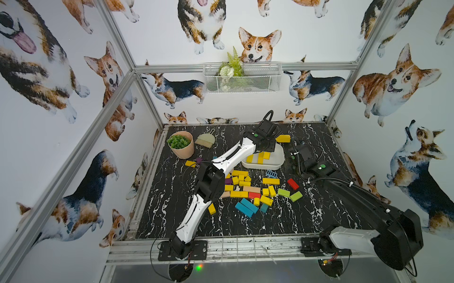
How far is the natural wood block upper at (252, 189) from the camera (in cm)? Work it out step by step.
Edge pixels: (243, 188), (260, 190)
Actual size: about 9.2 cm
Size in the image = sqrt((260 - 243)^2 + (190 - 188)^2) = 17 px
Focal length: about 180 px
Distance from the camera = focal length * actual size / size in the image = 180 * 9.2 / 17 = 97.4 cm
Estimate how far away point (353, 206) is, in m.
0.50
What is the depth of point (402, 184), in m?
0.74
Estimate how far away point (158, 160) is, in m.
1.07
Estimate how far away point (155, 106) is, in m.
1.15
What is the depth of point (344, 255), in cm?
73.3
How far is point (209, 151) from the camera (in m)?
1.10
